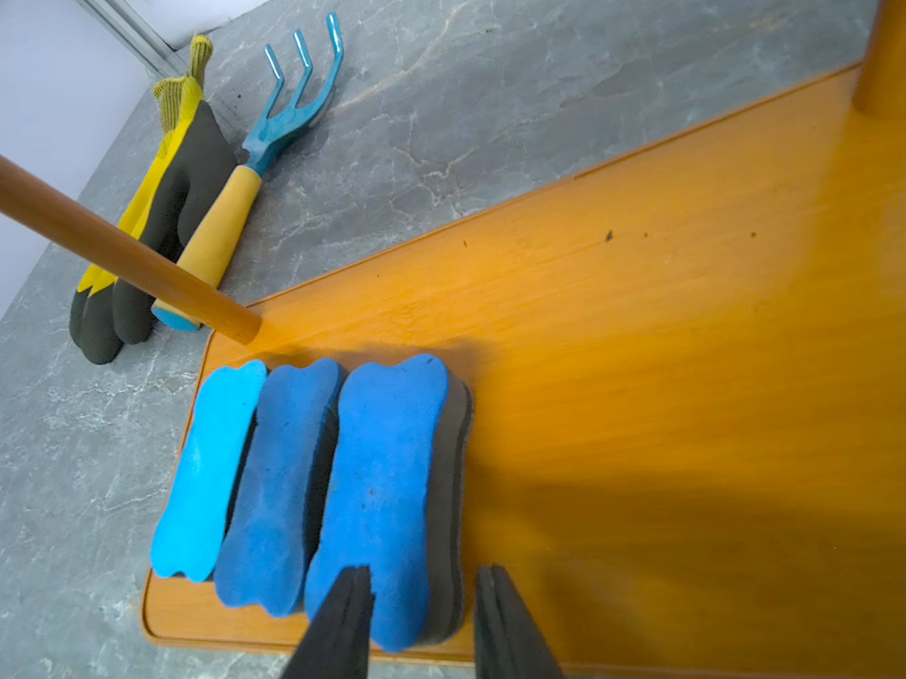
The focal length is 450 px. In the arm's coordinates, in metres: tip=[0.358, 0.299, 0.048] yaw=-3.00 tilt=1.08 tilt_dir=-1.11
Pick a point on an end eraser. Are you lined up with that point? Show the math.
End eraser: at (384, 479)
Where the gripper would land if lowered straight down: (439, 598)
Error right in the image ≈ -0.012 m
Error up in the image ≈ 0.026 m
Image right, in the arm's axes = (cos(yaw), sin(yaw)) = (cos(-3.00), sin(-3.00)) = (-0.990, -0.141)
Image up, in the arm's axes = (-sin(yaw), cos(yaw)) = (0.141, -0.990)
Move = error right × image right + error up × image up = -0.012 × (-0.990, -0.141) + 0.026 × (0.141, -0.990) = (0.016, -0.024) m
New position = tip + move = (0.358, 0.299) + (0.016, -0.024) = (0.374, 0.275) m
Distance to move = √(0.016² + (-0.024)²) = 0.029 m
Lined up (within 0.02 m)? 0.029 ≥ 0.02, so no
